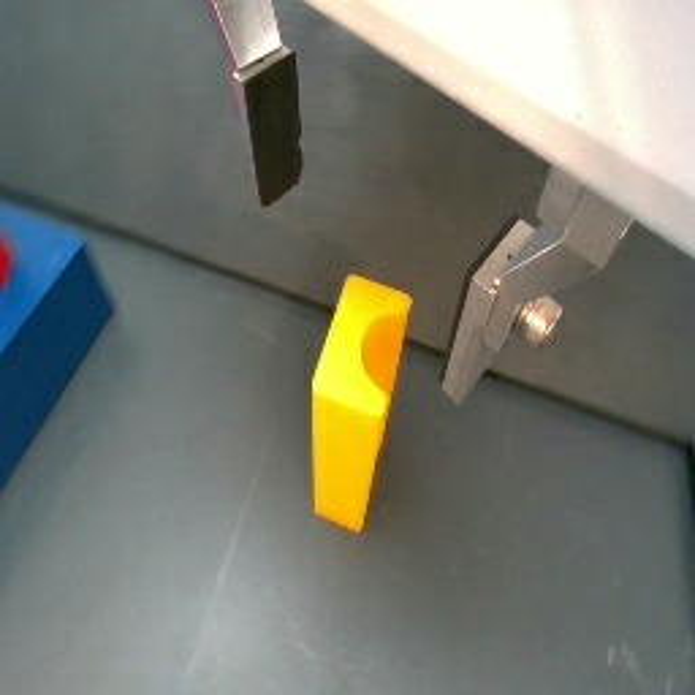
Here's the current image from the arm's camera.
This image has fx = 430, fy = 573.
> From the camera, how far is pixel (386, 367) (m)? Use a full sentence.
From the viewpoint of this photo, pixel (386, 367) is 0.203 m away.
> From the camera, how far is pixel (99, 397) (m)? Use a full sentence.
From the viewpoint of this photo, pixel (99, 397) is 0.268 m away.
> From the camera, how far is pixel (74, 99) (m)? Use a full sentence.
From the viewpoint of this photo, pixel (74, 99) is 0.316 m away.
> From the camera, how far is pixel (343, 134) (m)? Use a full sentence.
From the viewpoint of this photo, pixel (343, 134) is 0.278 m away.
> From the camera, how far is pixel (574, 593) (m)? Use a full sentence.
From the viewpoint of this photo, pixel (574, 593) is 0.227 m away.
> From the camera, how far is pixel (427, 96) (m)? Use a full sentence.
From the viewpoint of this photo, pixel (427, 96) is 0.263 m away.
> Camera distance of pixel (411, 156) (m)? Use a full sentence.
Pixel (411, 156) appears at a camera distance of 0.270 m.
